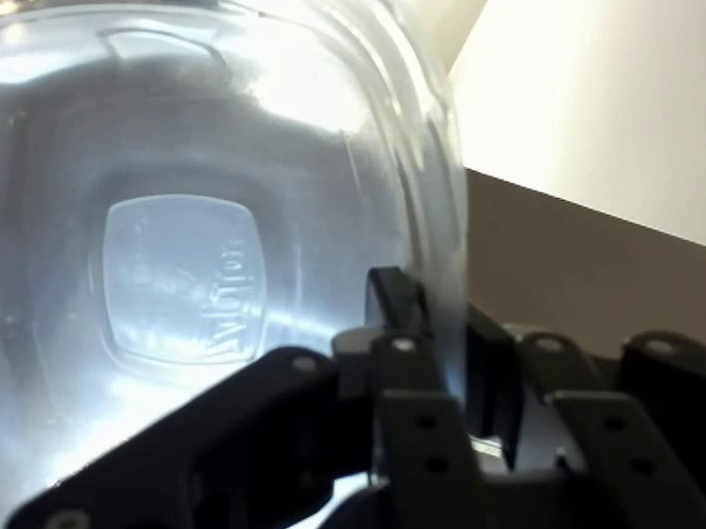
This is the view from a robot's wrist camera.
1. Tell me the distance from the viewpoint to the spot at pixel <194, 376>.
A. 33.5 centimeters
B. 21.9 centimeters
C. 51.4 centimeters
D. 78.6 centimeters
B
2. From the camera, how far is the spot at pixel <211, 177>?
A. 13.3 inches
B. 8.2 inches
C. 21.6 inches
B
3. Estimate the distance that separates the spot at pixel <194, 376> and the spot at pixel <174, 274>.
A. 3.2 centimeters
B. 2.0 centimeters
A
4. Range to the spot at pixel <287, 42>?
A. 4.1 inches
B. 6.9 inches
B
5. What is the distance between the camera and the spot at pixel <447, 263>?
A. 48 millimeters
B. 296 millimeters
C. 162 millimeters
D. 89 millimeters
C
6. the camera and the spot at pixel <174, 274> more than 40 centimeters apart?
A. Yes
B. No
B
